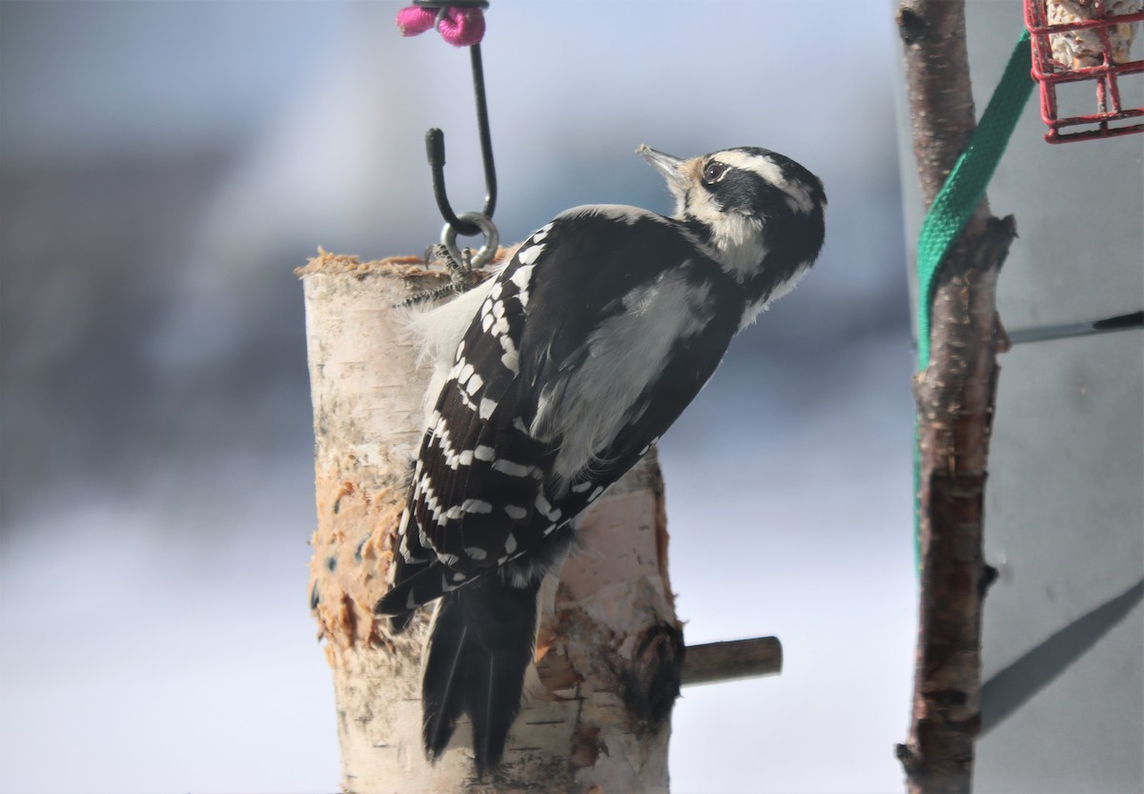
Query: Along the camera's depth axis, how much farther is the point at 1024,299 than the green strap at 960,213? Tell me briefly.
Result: Just about 169 mm.
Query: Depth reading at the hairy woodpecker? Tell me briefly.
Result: Somewhere near 453 mm.
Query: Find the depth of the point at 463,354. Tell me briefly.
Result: 458 mm from the camera.
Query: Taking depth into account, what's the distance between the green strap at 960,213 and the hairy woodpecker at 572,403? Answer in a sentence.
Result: My estimate is 117 mm.
